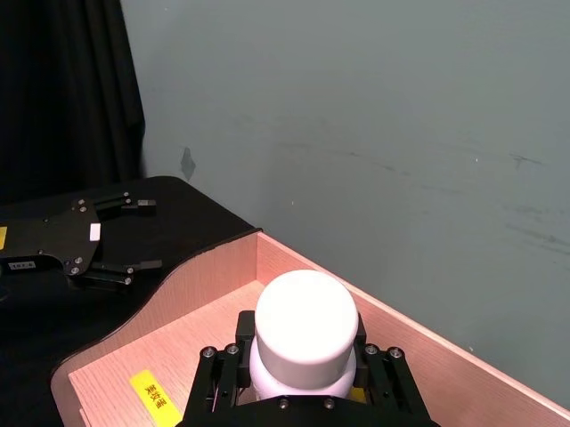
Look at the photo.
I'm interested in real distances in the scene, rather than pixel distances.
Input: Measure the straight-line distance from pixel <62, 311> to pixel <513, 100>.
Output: ~51.4 cm.
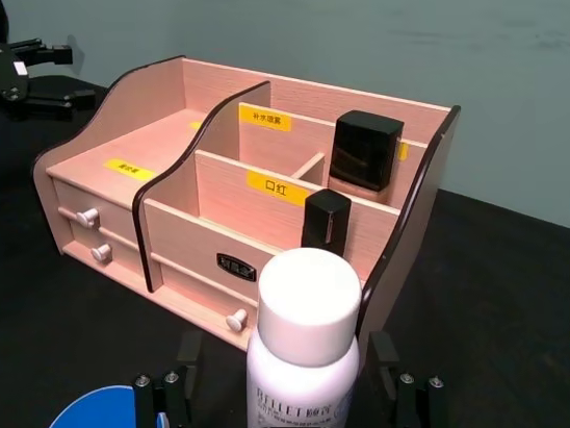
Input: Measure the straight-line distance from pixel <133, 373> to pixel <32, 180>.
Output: ~17.5 cm.
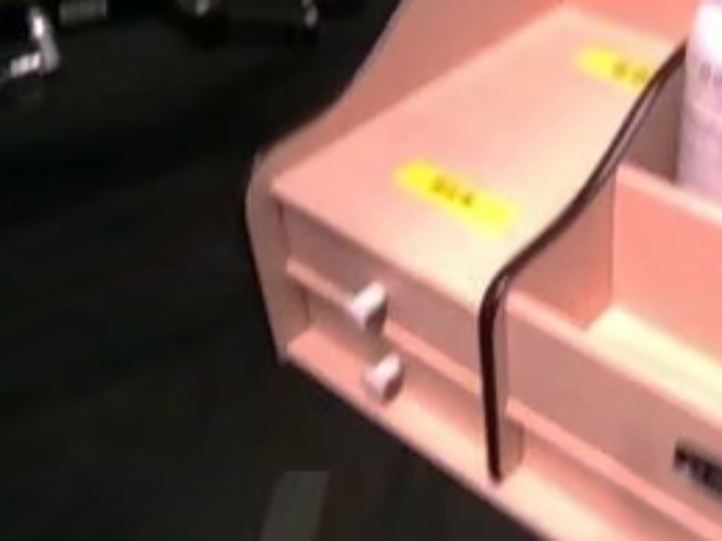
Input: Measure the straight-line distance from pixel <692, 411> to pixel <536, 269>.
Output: ~7.0 cm.
